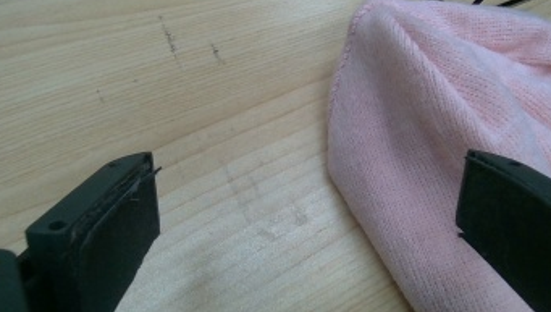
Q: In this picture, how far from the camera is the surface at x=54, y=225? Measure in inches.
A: 2.4 in
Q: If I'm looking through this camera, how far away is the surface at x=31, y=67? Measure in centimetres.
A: 18.1 cm
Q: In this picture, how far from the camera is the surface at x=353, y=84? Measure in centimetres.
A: 15.5 cm
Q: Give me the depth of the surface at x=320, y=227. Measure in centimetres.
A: 15.3 cm
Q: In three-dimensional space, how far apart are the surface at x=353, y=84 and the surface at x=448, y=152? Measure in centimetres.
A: 5.4 cm
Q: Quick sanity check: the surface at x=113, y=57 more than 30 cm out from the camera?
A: no
